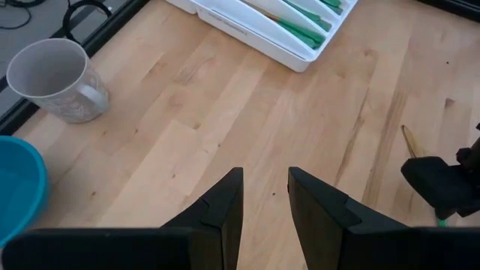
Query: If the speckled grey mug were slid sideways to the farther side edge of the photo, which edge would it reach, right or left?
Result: right
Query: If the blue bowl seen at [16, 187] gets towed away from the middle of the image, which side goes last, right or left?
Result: right
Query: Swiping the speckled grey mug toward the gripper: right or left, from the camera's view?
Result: right
